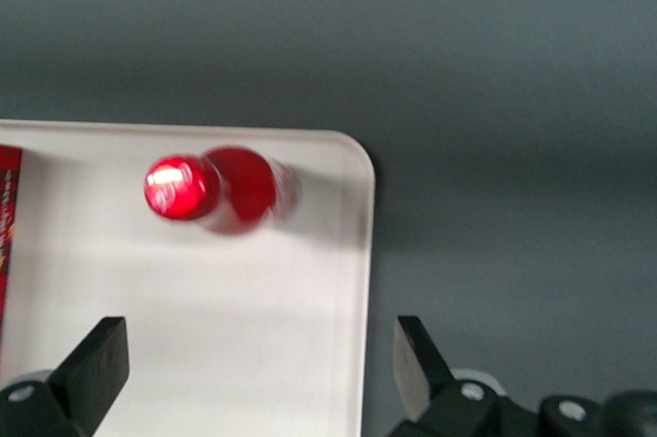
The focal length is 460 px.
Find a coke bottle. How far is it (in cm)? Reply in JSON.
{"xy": [218, 187], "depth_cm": 19.8}
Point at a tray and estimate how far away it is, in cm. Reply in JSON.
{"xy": [197, 357], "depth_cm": 36.0}
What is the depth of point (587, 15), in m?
0.34
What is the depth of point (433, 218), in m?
0.34
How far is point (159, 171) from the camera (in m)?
0.19
